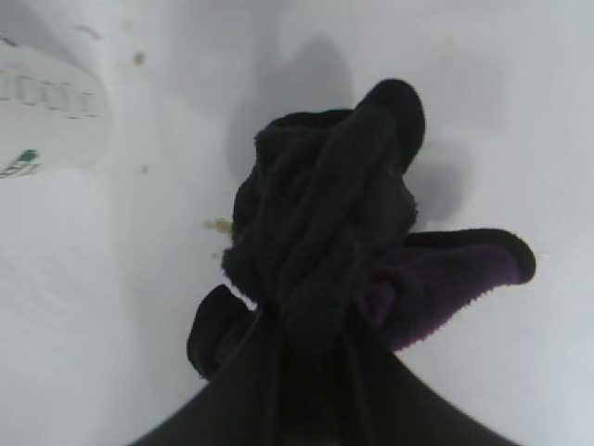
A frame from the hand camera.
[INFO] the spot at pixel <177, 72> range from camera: 24.1 cm
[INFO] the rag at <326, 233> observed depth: 11.5 cm
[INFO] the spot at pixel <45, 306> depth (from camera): 27.6 cm
